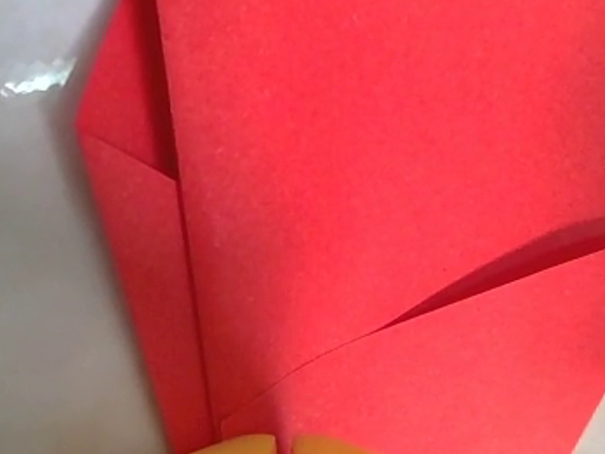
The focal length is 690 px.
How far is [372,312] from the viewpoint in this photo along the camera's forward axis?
0.334 ft

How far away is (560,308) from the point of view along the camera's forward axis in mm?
136

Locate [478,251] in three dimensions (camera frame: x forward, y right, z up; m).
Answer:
(0.116, 0.030, -0.004)

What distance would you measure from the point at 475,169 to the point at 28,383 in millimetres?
74

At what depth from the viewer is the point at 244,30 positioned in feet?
0.258

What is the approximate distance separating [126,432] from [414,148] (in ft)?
0.183

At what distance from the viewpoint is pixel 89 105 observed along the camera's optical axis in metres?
0.069

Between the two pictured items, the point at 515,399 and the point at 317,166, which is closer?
the point at 317,166

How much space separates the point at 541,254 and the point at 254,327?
0.065 m

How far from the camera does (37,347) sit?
7.1 centimetres

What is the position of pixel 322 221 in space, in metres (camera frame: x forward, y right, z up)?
(0.092, 0.003, 0.001)

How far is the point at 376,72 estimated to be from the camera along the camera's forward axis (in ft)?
0.307

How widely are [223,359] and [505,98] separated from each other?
0.063 meters

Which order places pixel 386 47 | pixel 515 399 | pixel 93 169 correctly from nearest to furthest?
1. pixel 93 169
2. pixel 386 47
3. pixel 515 399

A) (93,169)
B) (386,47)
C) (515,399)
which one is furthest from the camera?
(515,399)

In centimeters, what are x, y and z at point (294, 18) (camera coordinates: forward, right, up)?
(8.3, -0.1, 2.5)

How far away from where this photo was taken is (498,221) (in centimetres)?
11.8

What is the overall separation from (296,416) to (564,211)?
0.068 m

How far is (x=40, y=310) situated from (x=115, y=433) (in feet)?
0.060

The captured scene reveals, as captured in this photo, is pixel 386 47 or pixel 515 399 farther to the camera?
pixel 515 399

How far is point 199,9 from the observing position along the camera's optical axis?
2.92 inches

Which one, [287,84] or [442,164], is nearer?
[287,84]

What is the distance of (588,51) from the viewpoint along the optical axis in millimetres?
126
